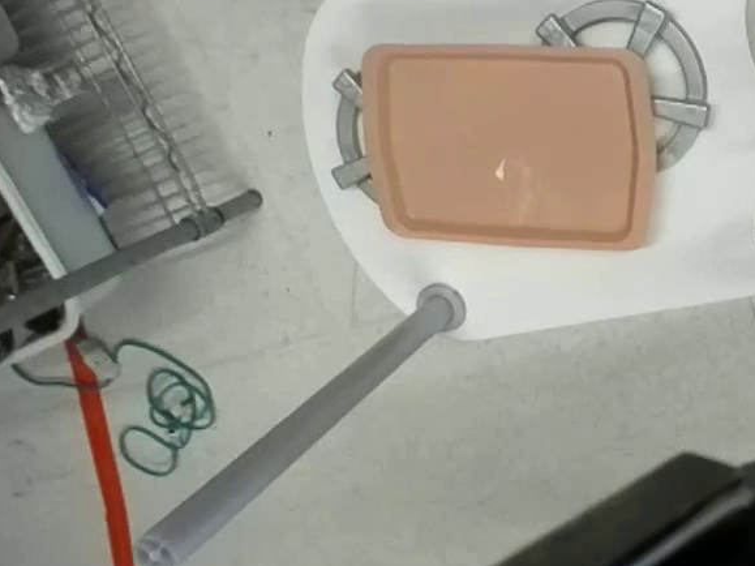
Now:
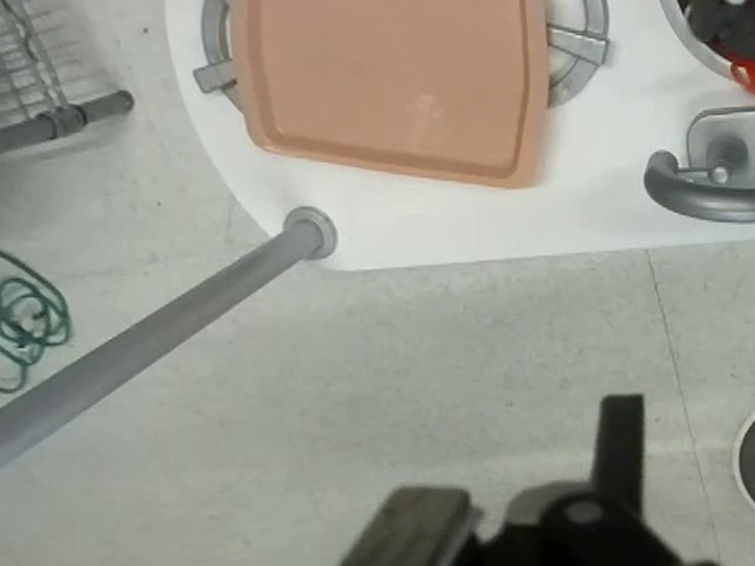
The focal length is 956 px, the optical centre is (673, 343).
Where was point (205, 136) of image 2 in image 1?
[343, 227]
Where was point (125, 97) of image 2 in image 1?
[255, 194]
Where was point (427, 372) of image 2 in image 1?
[543, 429]
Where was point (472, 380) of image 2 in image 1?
[587, 434]
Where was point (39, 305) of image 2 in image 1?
[186, 392]
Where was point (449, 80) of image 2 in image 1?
[563, 156]
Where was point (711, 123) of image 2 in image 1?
out of view
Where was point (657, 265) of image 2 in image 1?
out of view
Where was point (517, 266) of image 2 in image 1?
[623, 321]
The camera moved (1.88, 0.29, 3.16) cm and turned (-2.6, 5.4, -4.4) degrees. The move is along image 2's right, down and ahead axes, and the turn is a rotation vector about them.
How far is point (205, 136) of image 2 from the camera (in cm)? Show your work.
Match in image 1: (343, 227)
Lens distortion: small
Corrected for the turn = (343, 227) rotated by (2.6, -5.4, 4.4) degrees = (248, 148)
Parallax in x = 248 - 205 = 43 px
Pixels from centre = 248 - 673 = -425 px
Depth = (focal length * move right - pixels from centre * move ahead) / parallax = (956 * 1.88 - (-425) * 3.16) / 43 = (1797.28 - (-1343)) / 43 = 3140.28 / 43 = 73.0 cm
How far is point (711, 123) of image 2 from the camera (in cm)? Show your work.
Match in image 1: out of view, so can't triangulate
Depth by eye ≈ 67.6 cm
